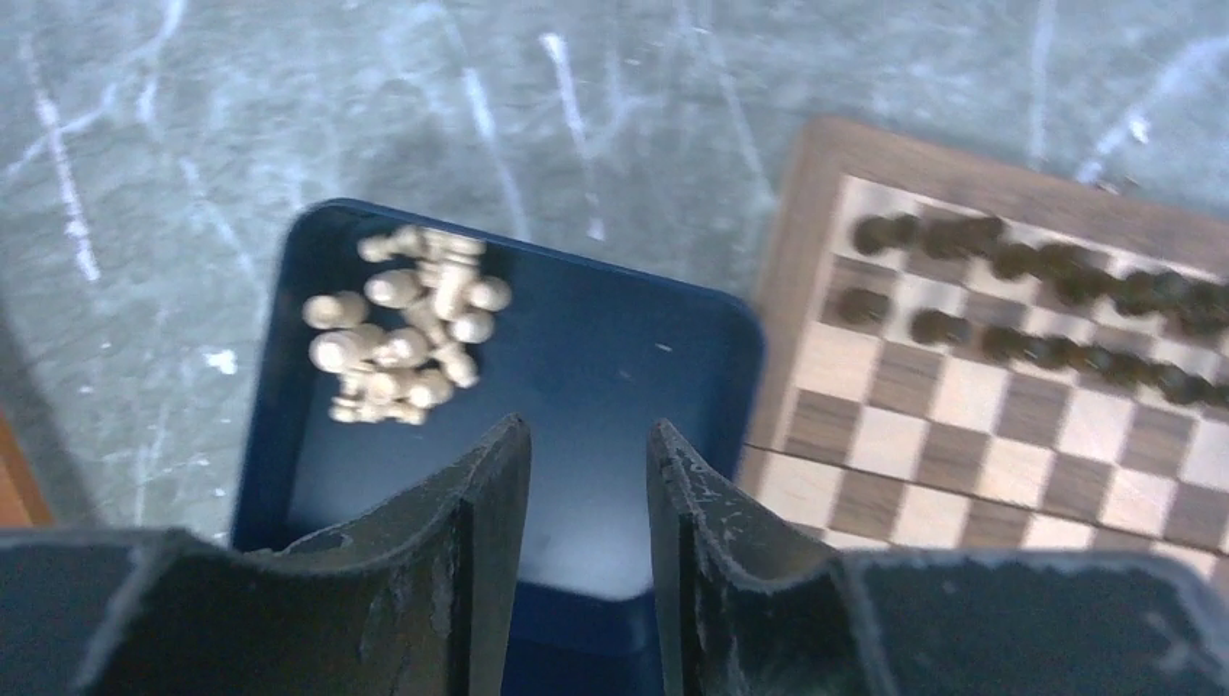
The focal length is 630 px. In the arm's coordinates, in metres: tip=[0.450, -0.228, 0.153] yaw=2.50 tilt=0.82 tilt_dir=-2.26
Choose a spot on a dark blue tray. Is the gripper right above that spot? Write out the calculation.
Dark blue tray: at (625, 348)
Where the gripper would land: (584, 368)
Offset right in the image: about 0.019 m
Offset up in the image: about 0.009 m
Image right, in the arm's axes = (cos(yaw), sin(yaw)) = (cos(2.50), sin(2.50)) = (-0.801, 0.598)
Image up, in the arm's axes = (-sin(yaw), cos(yaw)) = (-0.598, -0.801)
Move = offset right * image right + offset up * image up = 0.019 * (-0.801, 0.598) + 0.009 * (-0.598, -0.801) = (-0.021, 0.004) m
New position = tip + move = (0.450, -0.228) + (-0.021, 0.004) = (0.429, -0.224) m
Distance to move = sqrt((-0.021)^2 + 0.004^2) = 0.021 m
Lined up (within 0.02 m)? 0.021 >= 0.02, so no
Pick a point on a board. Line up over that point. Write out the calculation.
Board: at (928, 448)
Where the gripper would land: (584, 368)
Offset right in the image: about 0.153 m
Offset up in the image: about -0.032 m
Image right, in the arm's axes = (cos(yaw), sin(yaw)) = (cos(2.50), sin(2.50)) = (-0.801, 0.598)
Image up, in the arm's axes = (-sin(yaw), cos(yaw)) = (-0.598, -0.801)
Move = offset right * image right + offset up * image up = 0.153 * (-0.801, 0.598) + (-0.032) * (-0.598, -0.801) = (-0.103, 0.117) m
New position = tip + move = (0.450, -0.228) + (-0.103, 0.117) = (0.347, -0.111) m
Distance to move = sqrt((-0.103)^2 + 0.117^2) = 0.156 m
Lined up before the move (within 0.02 m)? 0.156 >= 0.02, so no
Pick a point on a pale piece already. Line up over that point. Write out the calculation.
Pale piece already: at (331, 311)
Where the gripper would land: (584, 368)
Offset right in the image: about -0.103 m
Offset up in the image: about 0.026 m
Image right, in the arm's axes = (cos(yaw), sin(yaw)) = (cos(2.50), sin(2.50)) = (-0.801, 0.598)
Image up, in the arm's axes = (-sin(yaw), cos(yaw)) = (-0.598, -0.801)
Move = offset right * image right + offset up * image up = -0.103 * (-0.801, 0.598) + 0.026 * (-0.598, -0.801) = (0.067, -0.082) m
New position = tip + move = (0.450, -0.228) + (0.067, -0.082) = (0.517, -0.310) m
Distance to move = sqrt(0.067^2 + (-0.082)^2) = 0.106 m
Lined up before the move (within 0.02 m)? 0.106 >= 0.02, so no
